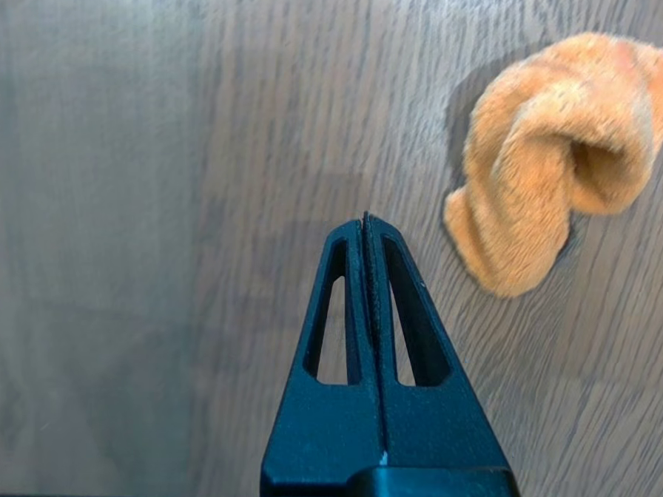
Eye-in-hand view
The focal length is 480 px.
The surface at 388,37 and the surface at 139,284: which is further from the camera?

The surface at 139,284 is the more distant one.

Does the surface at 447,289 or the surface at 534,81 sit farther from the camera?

The farther one is the surface at 447,289.

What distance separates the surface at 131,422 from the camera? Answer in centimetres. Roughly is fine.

Depth: 37 cm.

